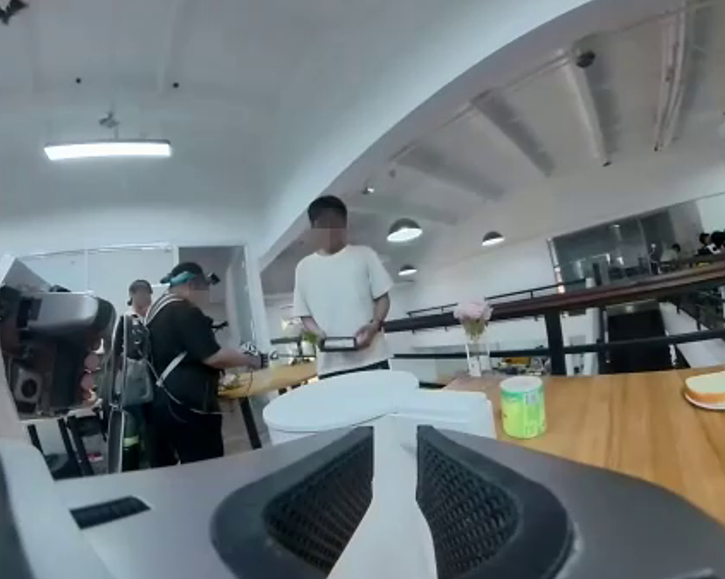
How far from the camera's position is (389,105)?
148.9 centimetres

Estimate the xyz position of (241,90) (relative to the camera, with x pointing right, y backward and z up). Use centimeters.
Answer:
(-138.9, -240.8, 221.5)

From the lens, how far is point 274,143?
3.124 meters

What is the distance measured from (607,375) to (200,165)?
4425 millimetres

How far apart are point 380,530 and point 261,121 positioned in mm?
3831

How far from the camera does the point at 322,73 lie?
216.5 cm

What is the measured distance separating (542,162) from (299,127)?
4737 millimetres

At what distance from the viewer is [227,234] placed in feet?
11.133

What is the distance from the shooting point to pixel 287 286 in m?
5.471

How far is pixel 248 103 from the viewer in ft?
8.575

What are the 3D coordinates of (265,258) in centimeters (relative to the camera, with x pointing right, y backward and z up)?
(-139.6, -365.6, 44.7)

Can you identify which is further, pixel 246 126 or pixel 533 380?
pixel 246 126

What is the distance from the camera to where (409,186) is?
4733 mm

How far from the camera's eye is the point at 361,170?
1.911 m

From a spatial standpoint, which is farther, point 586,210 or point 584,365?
point 586,210

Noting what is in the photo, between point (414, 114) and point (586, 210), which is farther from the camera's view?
point (586, 210)

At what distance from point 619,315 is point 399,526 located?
5.775 metres

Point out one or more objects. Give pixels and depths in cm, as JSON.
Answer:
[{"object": "kettle", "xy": [353, 404], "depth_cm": 17.9}]
